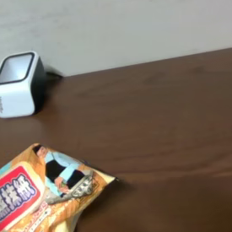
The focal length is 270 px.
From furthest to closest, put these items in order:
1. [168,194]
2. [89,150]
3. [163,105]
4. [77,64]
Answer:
[77,64], [163,105], [89,150], [168,194]

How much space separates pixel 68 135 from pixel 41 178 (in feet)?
0.508

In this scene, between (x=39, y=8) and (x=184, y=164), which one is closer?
(x=184, y=164)

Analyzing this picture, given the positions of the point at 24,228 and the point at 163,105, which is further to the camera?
the point at 163,105

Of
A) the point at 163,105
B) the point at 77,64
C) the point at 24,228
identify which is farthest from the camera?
the point at 77,64

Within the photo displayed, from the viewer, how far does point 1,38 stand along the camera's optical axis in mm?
584

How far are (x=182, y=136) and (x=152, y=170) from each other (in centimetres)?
6.9

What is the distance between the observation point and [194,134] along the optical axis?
0.365 m

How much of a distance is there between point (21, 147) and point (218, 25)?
1.426ft

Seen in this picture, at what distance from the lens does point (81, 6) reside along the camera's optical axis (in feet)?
1.770

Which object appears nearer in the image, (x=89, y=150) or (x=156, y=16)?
(x=89, y=150)

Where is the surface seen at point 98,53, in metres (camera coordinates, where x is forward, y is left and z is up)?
(0.592, 0.039, 0.136)

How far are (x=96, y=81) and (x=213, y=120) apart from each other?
260 mm

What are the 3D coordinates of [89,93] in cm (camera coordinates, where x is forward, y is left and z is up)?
(52.7, 5.3, 4.4)

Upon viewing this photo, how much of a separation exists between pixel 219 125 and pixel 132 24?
0.288m

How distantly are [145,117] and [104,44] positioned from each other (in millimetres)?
232

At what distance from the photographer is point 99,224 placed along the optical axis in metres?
0.278

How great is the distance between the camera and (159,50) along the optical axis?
0.580m

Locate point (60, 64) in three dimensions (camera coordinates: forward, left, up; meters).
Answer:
(0.610, 0.126, 0.116)

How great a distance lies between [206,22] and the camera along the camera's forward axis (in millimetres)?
546

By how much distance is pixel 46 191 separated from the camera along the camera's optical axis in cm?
26.4

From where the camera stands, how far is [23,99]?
0.488 meters

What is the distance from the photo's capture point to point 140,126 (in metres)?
0.405
